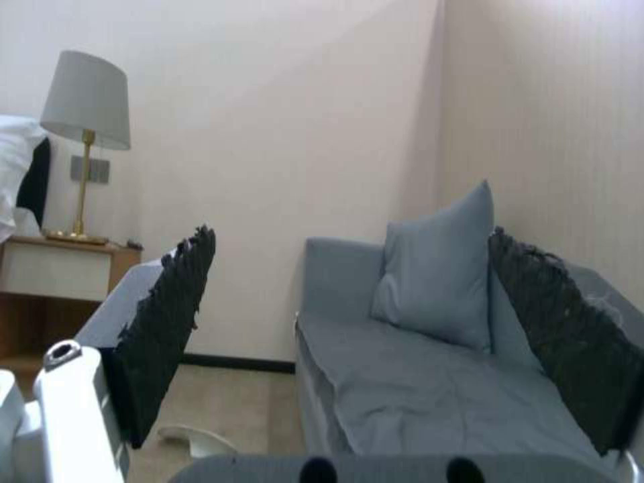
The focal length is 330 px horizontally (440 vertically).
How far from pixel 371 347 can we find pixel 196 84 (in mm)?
1447

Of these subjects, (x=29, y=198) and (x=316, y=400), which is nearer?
(x=316, y=400)

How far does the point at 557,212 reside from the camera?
3.697 feet

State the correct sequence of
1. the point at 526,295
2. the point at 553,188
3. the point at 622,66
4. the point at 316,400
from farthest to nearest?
the point at 553,188
the point at 622,66
the point at 316,400
the point at 526,295

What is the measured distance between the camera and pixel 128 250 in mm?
1464

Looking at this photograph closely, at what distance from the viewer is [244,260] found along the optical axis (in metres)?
1.790

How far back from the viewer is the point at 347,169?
6.245 ft

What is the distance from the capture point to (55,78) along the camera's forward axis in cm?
132.7

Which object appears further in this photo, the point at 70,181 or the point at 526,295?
the point at 70,181

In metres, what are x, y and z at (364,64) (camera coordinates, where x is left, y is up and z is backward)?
(-0.250, 0.794, -1.935)

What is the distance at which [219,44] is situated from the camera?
1794 millimetres

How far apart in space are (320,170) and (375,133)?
0.374 m

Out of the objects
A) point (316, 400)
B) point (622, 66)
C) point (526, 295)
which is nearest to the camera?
point (526, 295)

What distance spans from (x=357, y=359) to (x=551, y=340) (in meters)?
0.807

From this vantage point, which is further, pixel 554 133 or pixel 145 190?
pixel 145 190

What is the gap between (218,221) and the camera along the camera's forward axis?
177.1cm

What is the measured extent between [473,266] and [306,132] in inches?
42.35

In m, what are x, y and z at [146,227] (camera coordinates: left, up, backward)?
(0.926, 0.060, -1.705)

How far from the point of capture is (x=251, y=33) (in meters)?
1.824

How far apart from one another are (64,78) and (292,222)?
3.632 ft

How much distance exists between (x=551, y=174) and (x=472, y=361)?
0.606 m

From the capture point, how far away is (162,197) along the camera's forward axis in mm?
1728

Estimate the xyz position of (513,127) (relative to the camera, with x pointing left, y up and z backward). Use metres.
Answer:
(-0.800, 0.362, -1.356)
